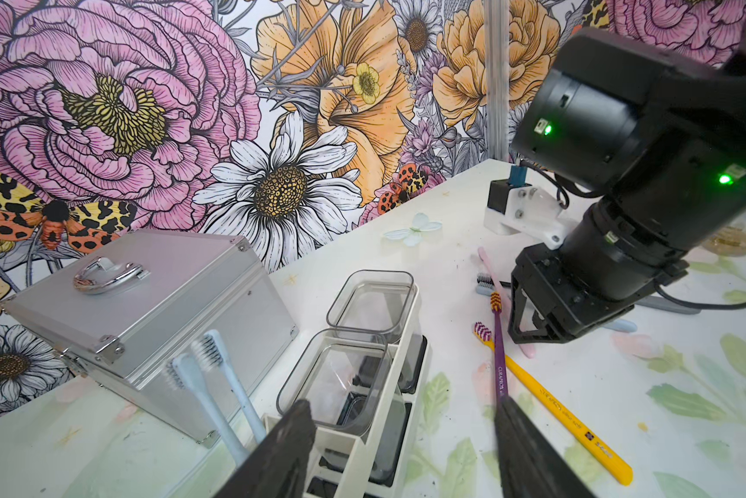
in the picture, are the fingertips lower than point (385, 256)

Yes.

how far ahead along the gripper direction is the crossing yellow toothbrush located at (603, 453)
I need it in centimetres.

Approximately 8.2 cm.

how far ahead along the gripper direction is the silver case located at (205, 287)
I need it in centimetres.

Approximately 19.4 cm.

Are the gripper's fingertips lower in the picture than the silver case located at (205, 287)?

Yes.

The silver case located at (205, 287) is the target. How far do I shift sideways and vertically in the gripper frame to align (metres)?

Move 0.209 m to the left and 0.081 m down.

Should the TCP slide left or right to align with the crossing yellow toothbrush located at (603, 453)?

I'd say right.

